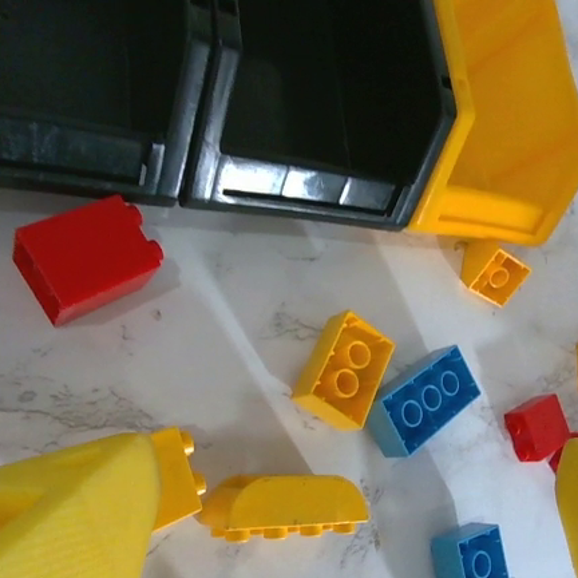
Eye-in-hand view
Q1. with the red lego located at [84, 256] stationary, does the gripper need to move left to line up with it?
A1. Yes

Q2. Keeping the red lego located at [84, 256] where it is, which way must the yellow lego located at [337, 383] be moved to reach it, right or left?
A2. left

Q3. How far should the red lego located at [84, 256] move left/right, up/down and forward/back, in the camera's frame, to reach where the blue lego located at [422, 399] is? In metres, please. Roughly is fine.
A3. right: 0.13, down: 0.07 and forward: 0.08

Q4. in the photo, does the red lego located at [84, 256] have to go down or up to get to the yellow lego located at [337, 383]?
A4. down

